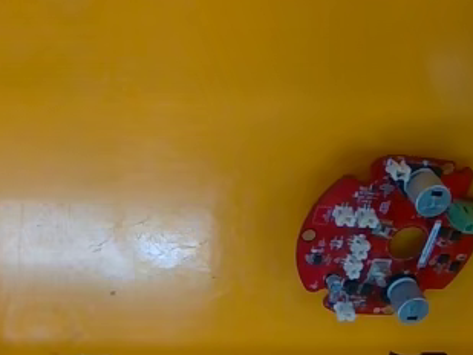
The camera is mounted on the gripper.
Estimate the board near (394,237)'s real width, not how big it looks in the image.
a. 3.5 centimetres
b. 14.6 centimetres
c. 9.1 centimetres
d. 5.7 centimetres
c. 9.1 centimetres

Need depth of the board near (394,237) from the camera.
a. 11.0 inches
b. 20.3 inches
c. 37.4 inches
a. 11.0 inches

